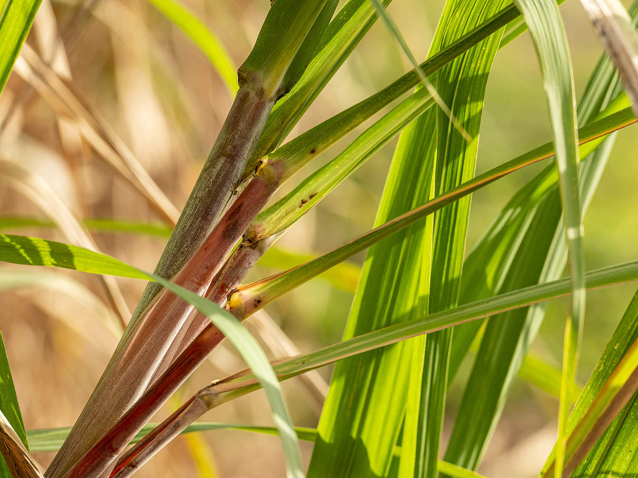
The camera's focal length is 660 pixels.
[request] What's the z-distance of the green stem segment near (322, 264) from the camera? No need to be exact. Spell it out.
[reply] twenty centimetres
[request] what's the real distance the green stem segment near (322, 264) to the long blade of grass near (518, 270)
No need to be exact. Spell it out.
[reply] thirteen centimetres
